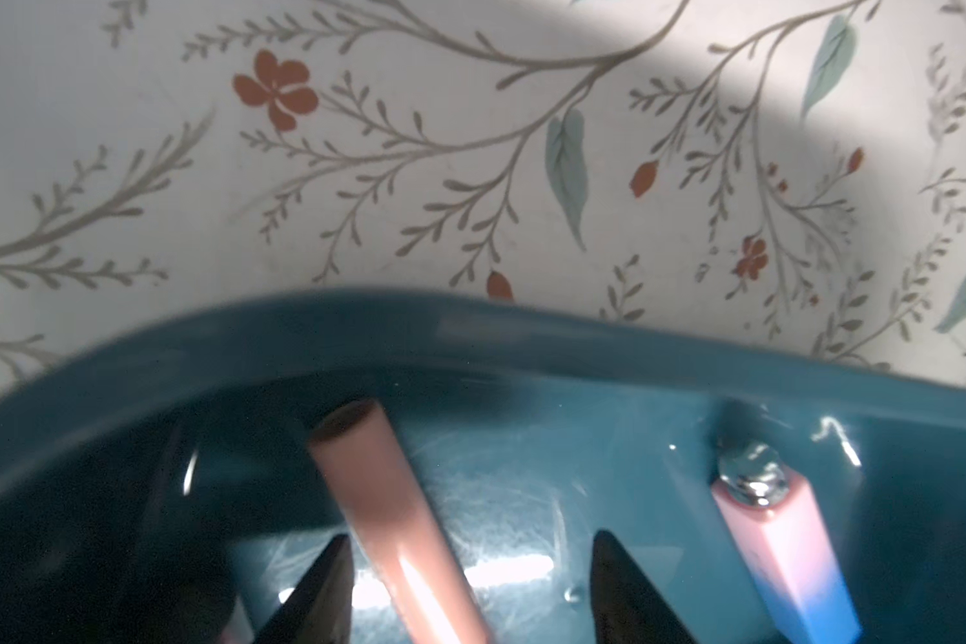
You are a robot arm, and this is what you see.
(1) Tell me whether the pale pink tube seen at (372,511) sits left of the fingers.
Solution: yes
